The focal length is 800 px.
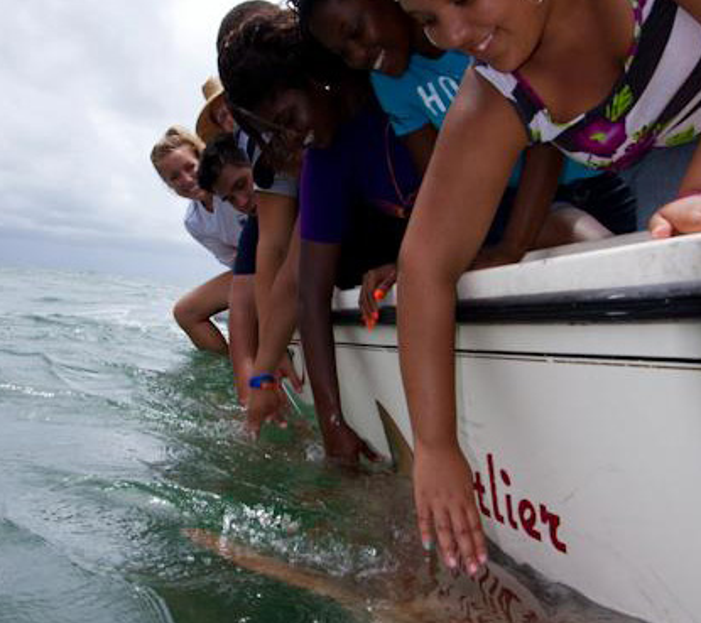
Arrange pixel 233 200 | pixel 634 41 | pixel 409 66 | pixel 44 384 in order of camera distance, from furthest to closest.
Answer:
pixel 44 384
pixel 233 200
pixel 409 66
pixel 634 41

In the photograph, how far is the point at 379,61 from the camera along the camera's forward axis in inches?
85.3

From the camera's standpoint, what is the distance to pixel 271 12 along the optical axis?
8.09 feet

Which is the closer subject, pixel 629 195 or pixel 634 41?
pixel 634 41

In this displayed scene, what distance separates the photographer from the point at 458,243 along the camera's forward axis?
69.8 inches

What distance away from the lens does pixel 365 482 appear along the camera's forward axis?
2.73m

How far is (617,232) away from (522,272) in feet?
3.78

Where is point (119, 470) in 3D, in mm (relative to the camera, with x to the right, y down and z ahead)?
(-810, 555, 2833)

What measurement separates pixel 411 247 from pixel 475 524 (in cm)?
61

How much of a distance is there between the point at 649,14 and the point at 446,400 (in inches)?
34.0

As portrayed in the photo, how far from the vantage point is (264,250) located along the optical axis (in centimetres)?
344

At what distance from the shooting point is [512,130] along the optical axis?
1675 mm

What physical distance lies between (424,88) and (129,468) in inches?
65.6

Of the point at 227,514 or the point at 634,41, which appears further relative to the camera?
the point at 227,514

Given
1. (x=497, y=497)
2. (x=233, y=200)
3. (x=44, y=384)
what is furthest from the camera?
(x=44, y=384)

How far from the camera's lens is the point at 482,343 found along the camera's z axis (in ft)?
5.79

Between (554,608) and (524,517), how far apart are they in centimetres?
21

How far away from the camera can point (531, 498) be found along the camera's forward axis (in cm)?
171

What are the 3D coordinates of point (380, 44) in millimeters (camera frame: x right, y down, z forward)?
(81, -712, 2124)

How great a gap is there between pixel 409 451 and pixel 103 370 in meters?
3.75

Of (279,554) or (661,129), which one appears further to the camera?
(279,554)

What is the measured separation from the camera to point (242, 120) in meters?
2.62

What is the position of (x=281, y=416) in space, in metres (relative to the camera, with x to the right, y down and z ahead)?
(-0.29, 0.44, 3.43)
